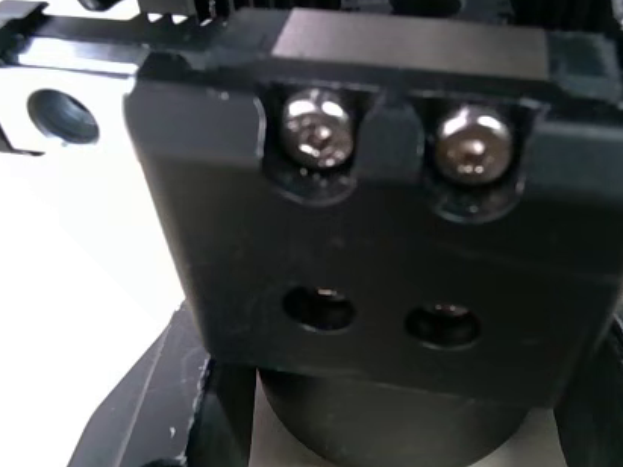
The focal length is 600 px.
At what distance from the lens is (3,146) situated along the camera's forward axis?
6.3 centimetres

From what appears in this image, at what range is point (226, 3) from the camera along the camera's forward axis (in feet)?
0.212

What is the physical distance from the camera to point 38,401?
3.78 inches

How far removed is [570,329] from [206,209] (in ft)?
0.105

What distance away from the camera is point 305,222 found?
48mm

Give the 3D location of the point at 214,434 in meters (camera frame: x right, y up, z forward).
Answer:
(-0.010, -0.021, 0.064)

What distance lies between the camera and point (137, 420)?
0.202 ft

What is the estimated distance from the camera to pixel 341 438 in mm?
74

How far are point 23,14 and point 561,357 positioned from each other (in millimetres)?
60

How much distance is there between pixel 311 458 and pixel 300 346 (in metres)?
0.040

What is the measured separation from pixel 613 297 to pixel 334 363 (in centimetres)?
2.5

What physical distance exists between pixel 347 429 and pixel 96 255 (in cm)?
6.6

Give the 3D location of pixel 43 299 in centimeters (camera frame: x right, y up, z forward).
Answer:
(-4.8, -1.2, 11.0)

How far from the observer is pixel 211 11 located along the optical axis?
64mm

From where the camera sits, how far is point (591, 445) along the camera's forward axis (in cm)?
6.9

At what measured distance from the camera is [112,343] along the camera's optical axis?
0.102 meters

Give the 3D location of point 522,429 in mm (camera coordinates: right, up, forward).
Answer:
(32, -30, 88)

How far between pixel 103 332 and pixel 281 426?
0.117 ft
